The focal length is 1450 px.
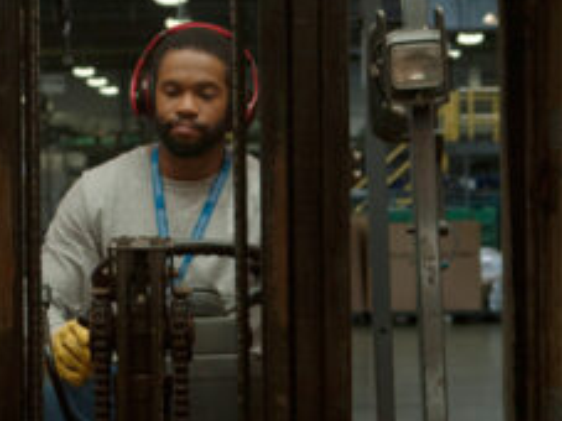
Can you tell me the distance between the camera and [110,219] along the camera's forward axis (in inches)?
170

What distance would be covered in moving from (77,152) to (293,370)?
22.5m

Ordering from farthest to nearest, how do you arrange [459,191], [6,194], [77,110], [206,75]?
[77,110]
[459,191]
[206,75]
[6,194]

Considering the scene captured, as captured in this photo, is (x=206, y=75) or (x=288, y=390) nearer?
(x=288, y=390)

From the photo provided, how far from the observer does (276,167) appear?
326cm

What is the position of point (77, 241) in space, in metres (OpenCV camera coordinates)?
(-0.62, 0.09, 4.38)

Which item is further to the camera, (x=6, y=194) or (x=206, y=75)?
(x=206, y=75)

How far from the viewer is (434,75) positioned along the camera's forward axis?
3.23 m

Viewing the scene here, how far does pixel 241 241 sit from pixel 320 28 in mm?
521

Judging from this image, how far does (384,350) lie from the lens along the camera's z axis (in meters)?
4.46

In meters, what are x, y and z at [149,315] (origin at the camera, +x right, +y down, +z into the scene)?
(-0.31, 0.25, 3.38)

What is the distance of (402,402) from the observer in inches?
450

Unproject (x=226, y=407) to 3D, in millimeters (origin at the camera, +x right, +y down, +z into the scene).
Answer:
(-145, 527, 3875)

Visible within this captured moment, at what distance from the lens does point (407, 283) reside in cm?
1378

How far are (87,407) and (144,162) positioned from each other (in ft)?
2.52

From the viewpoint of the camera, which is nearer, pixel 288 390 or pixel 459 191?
pixel 288 390

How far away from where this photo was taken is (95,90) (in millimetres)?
27992

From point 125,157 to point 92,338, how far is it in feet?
3.67

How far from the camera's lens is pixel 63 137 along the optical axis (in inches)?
970

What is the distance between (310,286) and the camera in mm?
3269

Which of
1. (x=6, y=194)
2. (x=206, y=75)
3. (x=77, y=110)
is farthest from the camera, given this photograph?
(x=77, y=110)

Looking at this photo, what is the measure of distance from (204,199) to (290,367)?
1.09m

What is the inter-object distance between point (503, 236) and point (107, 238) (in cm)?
349
